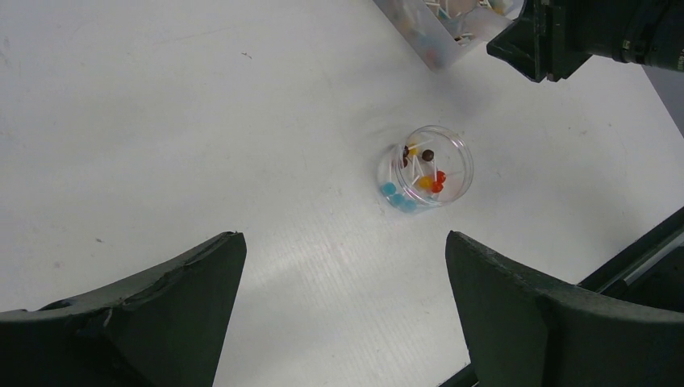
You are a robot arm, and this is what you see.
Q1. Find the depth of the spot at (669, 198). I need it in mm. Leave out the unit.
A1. 518

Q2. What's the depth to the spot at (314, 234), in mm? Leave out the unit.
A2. 361

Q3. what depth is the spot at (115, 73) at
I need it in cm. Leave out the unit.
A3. 34.4

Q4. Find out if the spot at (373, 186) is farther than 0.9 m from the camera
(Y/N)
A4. N.

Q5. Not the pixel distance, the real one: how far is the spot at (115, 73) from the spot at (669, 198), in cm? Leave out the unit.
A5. 74.5

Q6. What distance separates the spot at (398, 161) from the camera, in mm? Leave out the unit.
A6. 388

